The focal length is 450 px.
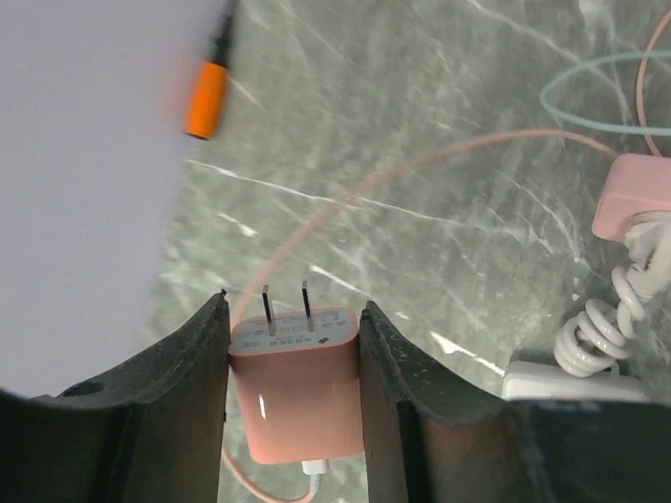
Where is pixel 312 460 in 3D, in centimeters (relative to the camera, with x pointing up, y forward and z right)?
(-6.3, 13.6, -0.7)

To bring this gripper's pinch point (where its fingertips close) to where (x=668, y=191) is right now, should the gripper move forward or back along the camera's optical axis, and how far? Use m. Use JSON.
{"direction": "forward", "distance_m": 0.061}

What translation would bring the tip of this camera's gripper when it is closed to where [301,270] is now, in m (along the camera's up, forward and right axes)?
(0.002, 0.235, -0.018)

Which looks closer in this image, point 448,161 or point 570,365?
point 570,365

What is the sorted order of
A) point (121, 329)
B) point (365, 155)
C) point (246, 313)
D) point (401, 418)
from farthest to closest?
point (121, 329) > point (246, 313) > point (365, 155) > point (401, 418)

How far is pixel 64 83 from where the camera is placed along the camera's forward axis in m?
0.305

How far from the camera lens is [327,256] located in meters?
0.372

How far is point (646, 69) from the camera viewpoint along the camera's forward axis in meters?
0.265

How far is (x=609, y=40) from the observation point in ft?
0.891

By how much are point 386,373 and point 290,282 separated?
307 millimetres

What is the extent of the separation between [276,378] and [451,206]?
0.230 metres

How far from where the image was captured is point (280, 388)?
0.418ft

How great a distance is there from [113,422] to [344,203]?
31.5 cm

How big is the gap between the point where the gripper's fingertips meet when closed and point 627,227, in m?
0.175

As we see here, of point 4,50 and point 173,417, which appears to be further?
point 4,50

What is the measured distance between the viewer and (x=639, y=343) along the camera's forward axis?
0.280 metres

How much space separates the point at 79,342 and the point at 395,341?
0.415 meters

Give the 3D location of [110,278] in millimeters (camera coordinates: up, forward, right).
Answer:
(-25, 420, -213)

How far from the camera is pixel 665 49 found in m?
0.260

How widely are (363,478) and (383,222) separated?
8.46 inches

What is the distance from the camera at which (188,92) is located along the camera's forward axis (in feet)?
1.309

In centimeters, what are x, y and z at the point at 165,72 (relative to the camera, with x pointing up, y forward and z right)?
(14.8, 37.0, -14.2)

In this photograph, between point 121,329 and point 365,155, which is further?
point 121,329

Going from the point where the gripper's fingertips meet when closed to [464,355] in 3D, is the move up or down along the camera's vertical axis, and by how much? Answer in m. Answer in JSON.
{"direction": "down", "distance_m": 0.057}

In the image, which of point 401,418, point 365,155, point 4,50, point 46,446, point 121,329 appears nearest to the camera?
point 46,446

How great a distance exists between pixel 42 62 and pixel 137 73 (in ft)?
0.244

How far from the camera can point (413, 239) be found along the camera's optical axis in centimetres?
33.7
